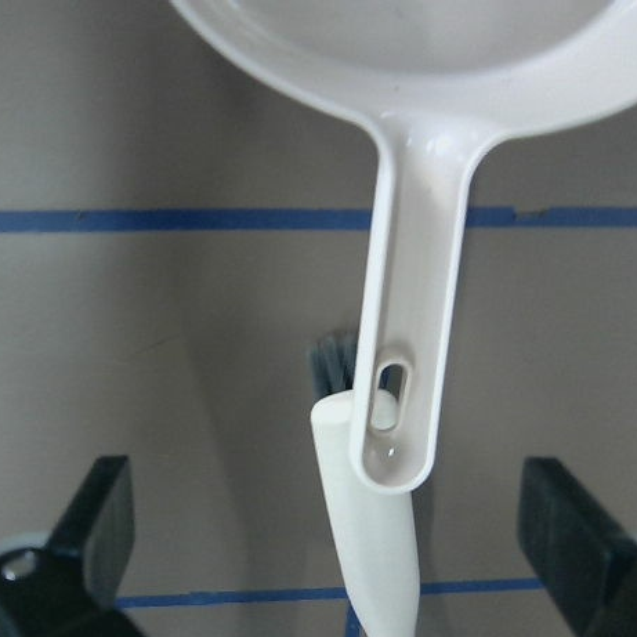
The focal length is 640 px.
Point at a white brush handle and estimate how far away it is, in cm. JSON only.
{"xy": [373, 528], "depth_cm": 27.4}
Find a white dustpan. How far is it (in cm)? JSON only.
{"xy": [444, 79], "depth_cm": 25.8}
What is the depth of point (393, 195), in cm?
25.5
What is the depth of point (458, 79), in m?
0.259
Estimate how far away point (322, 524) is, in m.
0.337
